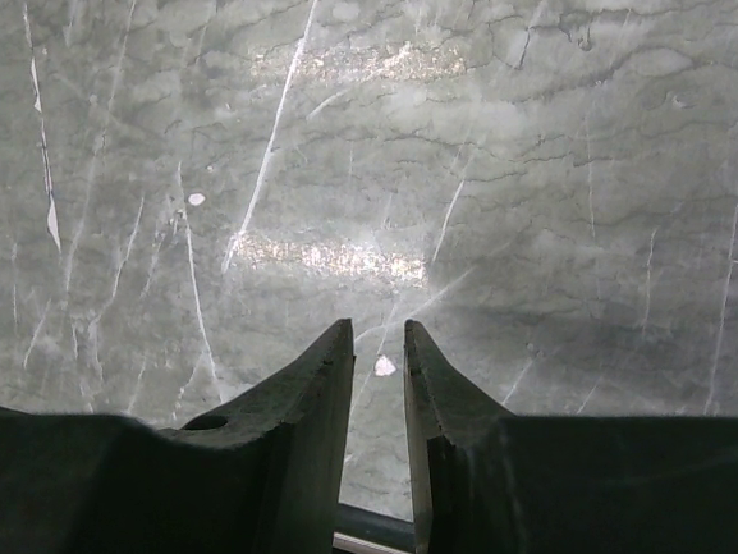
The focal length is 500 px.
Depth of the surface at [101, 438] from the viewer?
The depth is 37 mm.
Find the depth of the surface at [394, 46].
The depth is 172 mm.
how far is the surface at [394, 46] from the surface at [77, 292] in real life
~197 mm
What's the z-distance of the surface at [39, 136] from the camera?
About 241 mm from the camera.
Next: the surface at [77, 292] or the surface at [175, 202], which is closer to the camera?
The surface at [175, 202] is closest.
